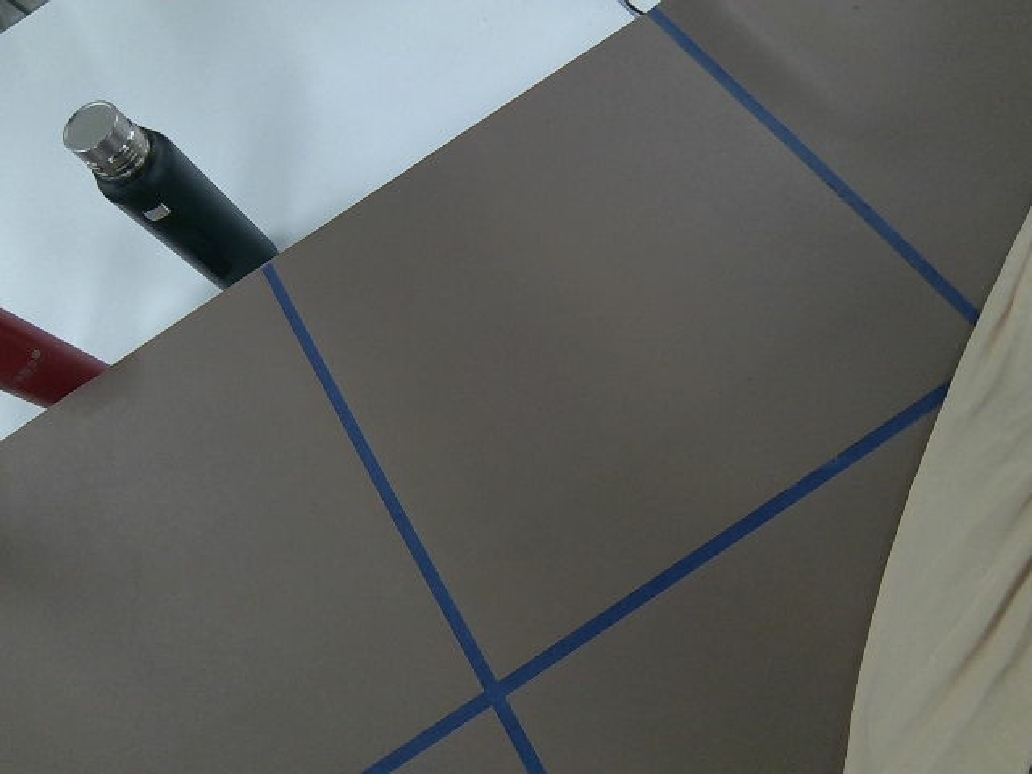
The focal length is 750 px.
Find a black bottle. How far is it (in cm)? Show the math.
Position in the image: (141, 170)
Endpoints: (137, 221), (192, 166)
Size in the image = √((192 - 137)² + (221 - 166)²) = 78 px
Physical size ≈ 6.5 cm
Distance from the camera = focal length · physical size / size in the image = 750 · 6.5 / 78 = 62.5 cm
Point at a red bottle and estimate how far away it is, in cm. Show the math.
Position in the image: (41, 366)
Endpoints: (23, 397), (54, 337)
Size in the image = √((54 - 23)² + (397 - 337)²) = 68 px
Physical size ≈ 5.9 cm
Distance from the camera = focal length · physical size / size in the image = 750 · 5.9 / 68 = 65.1 cm
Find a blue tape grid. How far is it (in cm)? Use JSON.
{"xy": [495, 689], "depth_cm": 48.7}
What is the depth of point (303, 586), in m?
0.54
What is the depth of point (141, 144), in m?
0.60
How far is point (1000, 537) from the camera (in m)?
0.45
